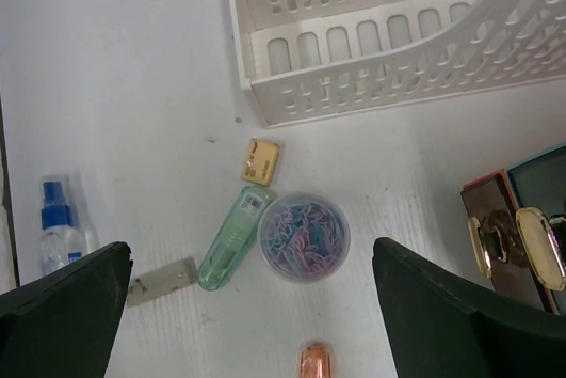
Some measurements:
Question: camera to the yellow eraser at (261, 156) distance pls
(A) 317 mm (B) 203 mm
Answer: A

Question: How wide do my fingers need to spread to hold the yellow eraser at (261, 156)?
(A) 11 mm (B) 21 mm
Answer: B

